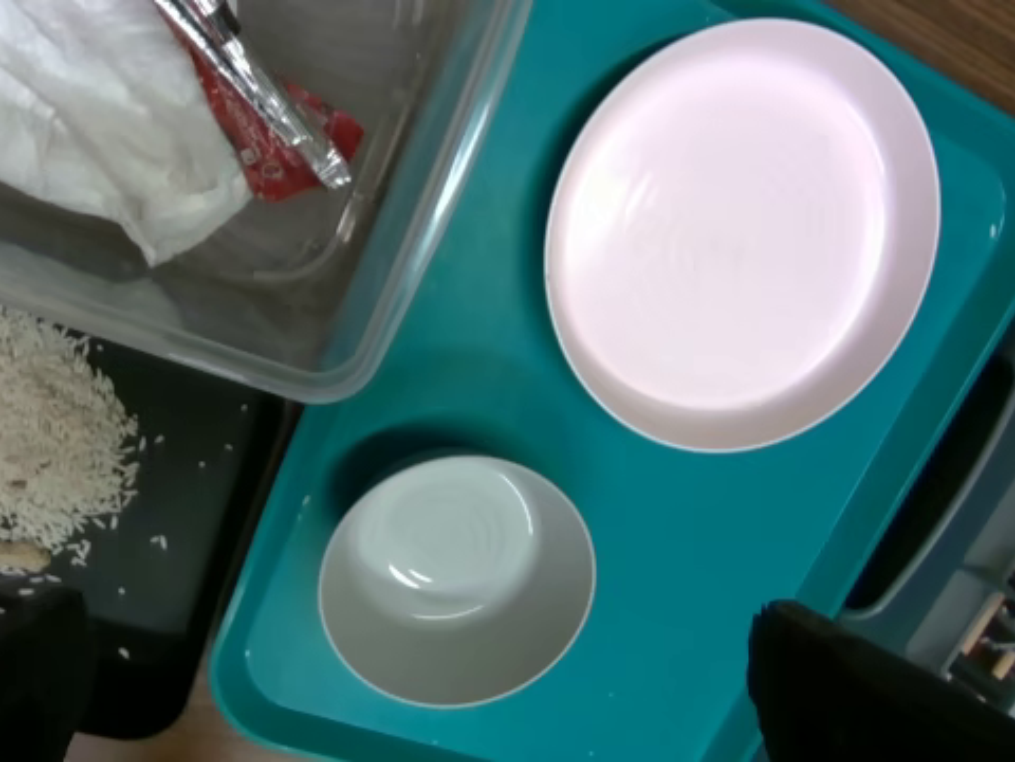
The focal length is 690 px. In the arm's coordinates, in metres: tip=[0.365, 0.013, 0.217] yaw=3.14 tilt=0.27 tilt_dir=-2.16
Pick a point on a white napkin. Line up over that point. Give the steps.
White napkin: at (45, 85)
Spot straight below the gripper: (349, 346)
Offset right in the image: about -0.105 m
Offset up in the image: about 0.100 m
Image right, in the arm's axes = (cos(yaw), sin(yaw)) = (cos(3.14), sin(3.14)) = (-1.000, 0.002)
Image up, in the arm's axes = (-sin(yaw), cos(yaw)) = (-0.002, -1.000)
Move = offset right * image right + offset up * image up = -0.105 * (-1.000, 0.002) + 0.100 * (-0.002, -1.000) = (0.105, -0.100) m
Goal = tip + move = (0.365, 0.013) + (0.105, -0.100) = (0.470, -0.087) m
Distance to move = sqrt(0.105^2 + (-0.100)^2) = 0.145 m
Lined up to begin with (within 0.02 m)? 0.145 >= 0.02, so no
